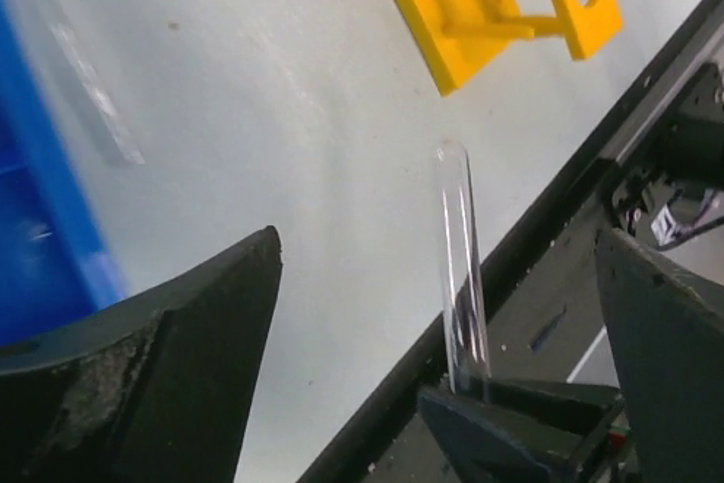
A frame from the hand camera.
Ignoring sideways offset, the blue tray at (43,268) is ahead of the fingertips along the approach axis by 0.044 meters.
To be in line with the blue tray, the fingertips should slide 0.171 meters left.
